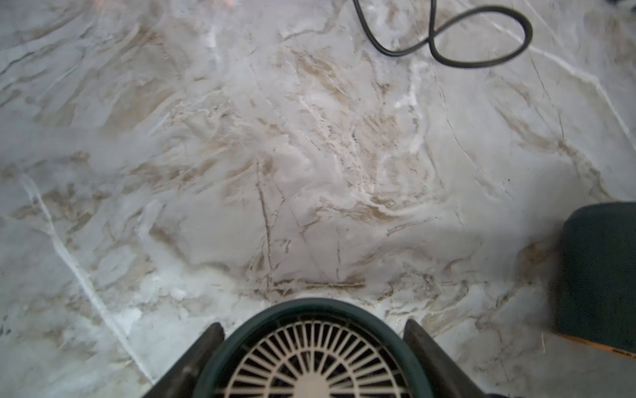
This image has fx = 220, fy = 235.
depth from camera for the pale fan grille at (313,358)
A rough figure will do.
7 centimetres

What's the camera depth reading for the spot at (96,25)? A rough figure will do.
20 centimetres

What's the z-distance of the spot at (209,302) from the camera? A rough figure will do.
18 centimetres

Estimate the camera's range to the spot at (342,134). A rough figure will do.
21 centimetres

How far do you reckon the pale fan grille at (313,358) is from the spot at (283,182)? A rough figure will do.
15 centimetres

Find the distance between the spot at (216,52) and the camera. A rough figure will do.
21 centimetres

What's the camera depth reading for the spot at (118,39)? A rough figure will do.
20 centimetres

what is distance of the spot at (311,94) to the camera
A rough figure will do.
21 centimetres

